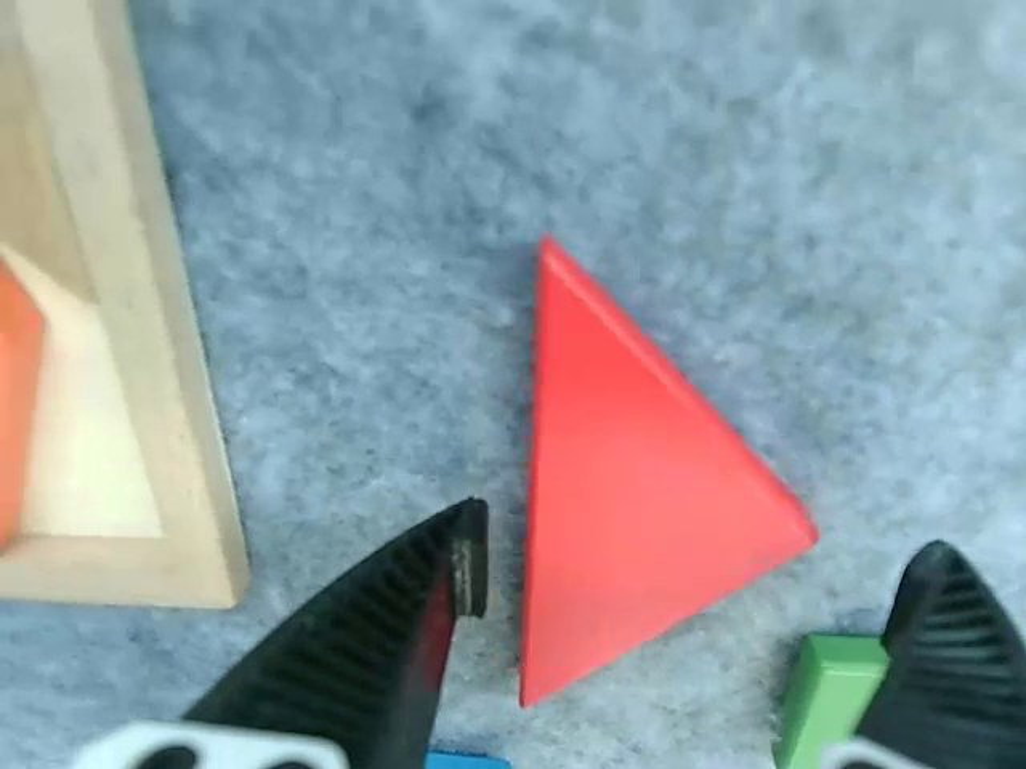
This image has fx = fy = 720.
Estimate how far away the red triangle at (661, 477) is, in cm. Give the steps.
Real size ≈ 3.9 cm
Edges: (532, 472), (783, 483)
Size in pixels = √((783 - 532)² + (483 - 472)²) = 251 px
Depth = focal length · real size / size in pixels = 720 · 3.9 / 251 = 11.2 cm
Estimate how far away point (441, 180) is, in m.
0.098
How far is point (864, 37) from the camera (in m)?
0.088
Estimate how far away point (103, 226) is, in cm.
9.5
